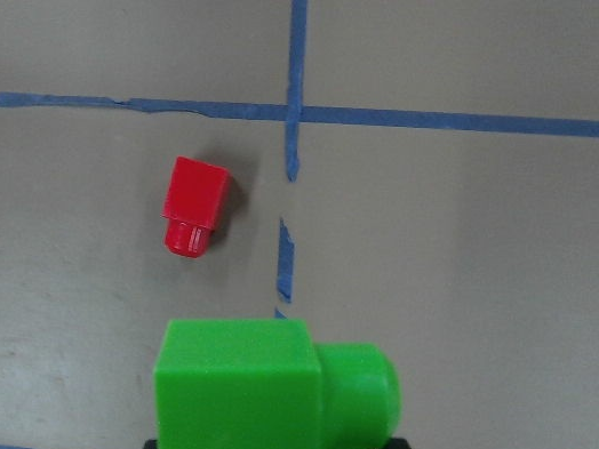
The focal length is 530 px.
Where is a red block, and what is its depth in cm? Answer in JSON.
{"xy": [199, 183], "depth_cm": 31.0}
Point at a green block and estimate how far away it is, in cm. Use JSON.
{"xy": [270, 419], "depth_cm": 12.6}
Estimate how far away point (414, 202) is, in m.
0.33
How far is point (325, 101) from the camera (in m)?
0.33
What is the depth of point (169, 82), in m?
0.34
